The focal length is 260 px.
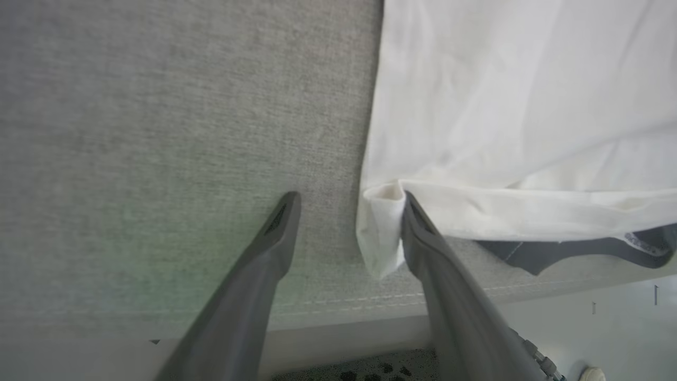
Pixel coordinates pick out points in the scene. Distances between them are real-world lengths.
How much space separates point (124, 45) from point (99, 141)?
0.03 meters

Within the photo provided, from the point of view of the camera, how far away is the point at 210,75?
0.280ft

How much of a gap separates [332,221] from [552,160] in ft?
0.42

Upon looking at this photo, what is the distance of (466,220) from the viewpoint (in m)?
0.12

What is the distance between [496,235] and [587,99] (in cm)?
9.4

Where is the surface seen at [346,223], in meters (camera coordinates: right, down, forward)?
(0.004, 0.019, 0.112)

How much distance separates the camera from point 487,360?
0.05 m

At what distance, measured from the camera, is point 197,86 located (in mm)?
85

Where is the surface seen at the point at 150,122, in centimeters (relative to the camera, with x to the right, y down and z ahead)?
(-6.1, -1.8, 8.3)

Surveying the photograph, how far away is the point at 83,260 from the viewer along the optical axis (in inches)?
3.37

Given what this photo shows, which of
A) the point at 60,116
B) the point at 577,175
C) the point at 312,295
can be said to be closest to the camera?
the point at 60,116

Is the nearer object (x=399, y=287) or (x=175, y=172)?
(x=175, y=172)

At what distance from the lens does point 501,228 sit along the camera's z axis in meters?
0.13

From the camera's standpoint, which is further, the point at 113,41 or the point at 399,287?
the point at 399,287

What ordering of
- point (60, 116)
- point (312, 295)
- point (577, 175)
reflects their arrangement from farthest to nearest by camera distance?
1. point (577, 175)
2. point (312, 295)
3. point (60, 116)

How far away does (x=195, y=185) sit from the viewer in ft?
0.30

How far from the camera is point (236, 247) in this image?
100 millimetres

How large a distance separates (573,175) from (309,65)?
0.16 m

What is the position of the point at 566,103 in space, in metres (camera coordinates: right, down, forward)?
(0.127, -0.041, 0.138)

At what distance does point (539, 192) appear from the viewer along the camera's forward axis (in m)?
0.14

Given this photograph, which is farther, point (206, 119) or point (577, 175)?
point (577, 175)

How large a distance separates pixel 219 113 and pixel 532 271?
189 millimetres

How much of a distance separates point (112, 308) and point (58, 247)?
0.03 meters
